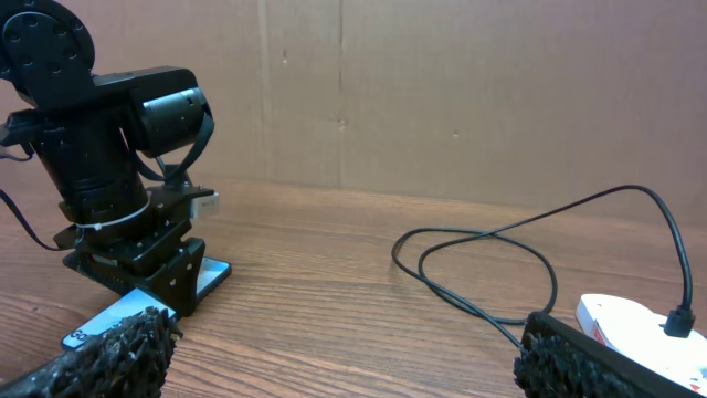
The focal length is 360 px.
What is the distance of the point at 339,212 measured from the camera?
22.43 inches

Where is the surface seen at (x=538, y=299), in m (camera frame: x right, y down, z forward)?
(0.203, 0.110, 0.385)

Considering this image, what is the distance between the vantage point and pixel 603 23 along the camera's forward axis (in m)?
0.48

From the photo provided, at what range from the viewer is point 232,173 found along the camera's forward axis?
0.71 metres

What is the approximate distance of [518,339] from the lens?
13.05 inches

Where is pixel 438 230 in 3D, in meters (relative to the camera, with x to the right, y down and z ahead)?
(0.127, 0.048, 0.520)

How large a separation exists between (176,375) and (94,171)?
177mm

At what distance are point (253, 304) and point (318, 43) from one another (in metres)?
0.42

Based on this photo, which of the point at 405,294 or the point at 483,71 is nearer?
the point at 405,294

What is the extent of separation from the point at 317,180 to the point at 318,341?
14.82 inches

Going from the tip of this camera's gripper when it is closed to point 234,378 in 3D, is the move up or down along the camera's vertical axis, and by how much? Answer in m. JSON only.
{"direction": "down", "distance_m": 0.115}

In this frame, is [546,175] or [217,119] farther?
[217,119]

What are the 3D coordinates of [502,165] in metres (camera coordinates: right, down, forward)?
(0.245, -0.052, 0.577)

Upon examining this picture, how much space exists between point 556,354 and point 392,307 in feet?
0.99

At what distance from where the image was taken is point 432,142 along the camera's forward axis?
591 mm

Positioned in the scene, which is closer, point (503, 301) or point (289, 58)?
point (503, 301)

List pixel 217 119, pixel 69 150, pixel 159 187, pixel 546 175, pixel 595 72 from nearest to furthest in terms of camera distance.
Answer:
pixel 69 150, pixel 159 187, pixel 595 72, pixel 546 175, pixel 217 119

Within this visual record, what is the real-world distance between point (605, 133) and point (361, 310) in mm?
449

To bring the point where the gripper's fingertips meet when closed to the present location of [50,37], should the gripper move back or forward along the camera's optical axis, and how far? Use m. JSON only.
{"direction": "forward", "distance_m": 0.126}

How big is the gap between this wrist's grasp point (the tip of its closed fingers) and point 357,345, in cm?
25.4

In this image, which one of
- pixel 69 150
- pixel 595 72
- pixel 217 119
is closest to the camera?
pixel 69 150

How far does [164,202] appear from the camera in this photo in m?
0.33

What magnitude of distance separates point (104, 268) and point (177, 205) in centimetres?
8.2

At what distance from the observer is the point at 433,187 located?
61.9 centimetres

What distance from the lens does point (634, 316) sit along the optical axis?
0.30 meters

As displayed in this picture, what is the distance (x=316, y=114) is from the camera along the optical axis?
0.62 meters

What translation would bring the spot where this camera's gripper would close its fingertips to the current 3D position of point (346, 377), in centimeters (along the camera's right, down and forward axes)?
(-0.3, 11.5, 20.1)
